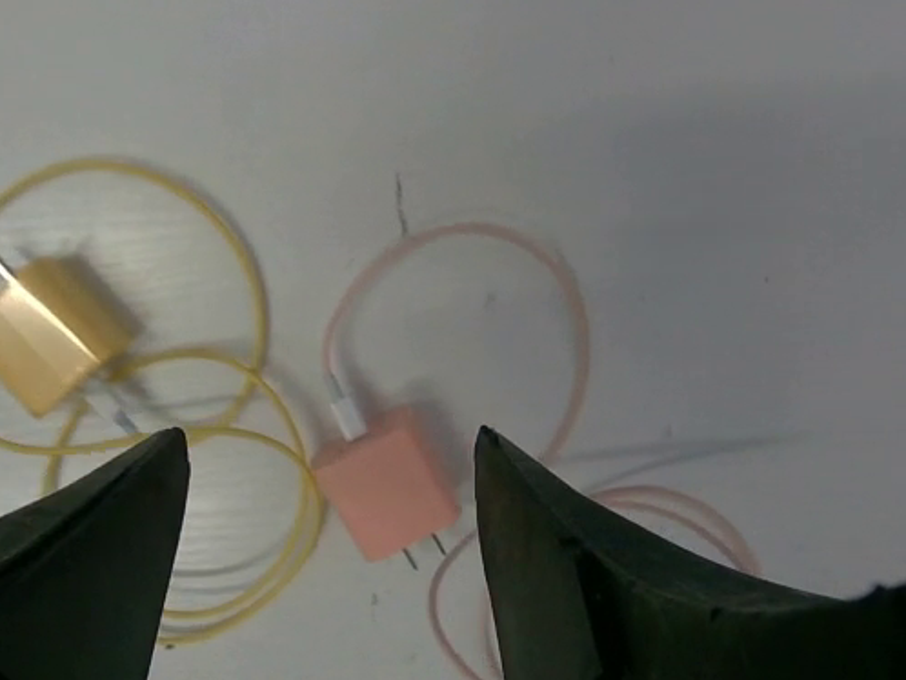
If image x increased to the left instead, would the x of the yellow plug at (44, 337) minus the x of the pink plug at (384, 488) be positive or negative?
positive
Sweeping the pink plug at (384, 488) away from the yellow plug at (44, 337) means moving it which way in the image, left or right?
right
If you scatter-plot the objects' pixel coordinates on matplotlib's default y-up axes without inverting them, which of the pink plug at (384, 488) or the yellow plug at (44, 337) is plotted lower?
the yellow plug
